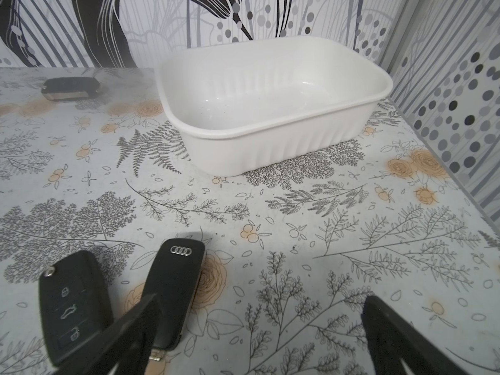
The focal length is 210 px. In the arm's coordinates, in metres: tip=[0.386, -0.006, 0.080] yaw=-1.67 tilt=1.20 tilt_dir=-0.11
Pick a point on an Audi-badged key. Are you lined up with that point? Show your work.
Audi-badged key: pixel (175, 292)
Where the gripper would land if lowered straight down: (256, 335)
Gap right in the image ~ -0.055 m
Gap up in the image ~ 0.018 m
Image right, in the arm's axes = (cos(yaw), sin(yaw)) = (cos(-1.67), sin(-1.67)) = (-0.099, -0.995)
Image up, in the arm's axes = (-sin(yaw), cos(yaw)) = (0.995, -0.099)
Move = gap right * image right + gap up * image up = -0.055 * (-0.099, -0.995) + 0.018 * (0.995, -0.099) = (0.023, 0.053) m
Goal = tip + move = (0.386, -0.006) + (0.023, 0.053) = (0.409, 0.047) m
Length of the move = sqrt(0.023**2 + 0.053**2) = 0.058 m
Lined up (within 0.02 m)? 0.058 >= 0.02, so no
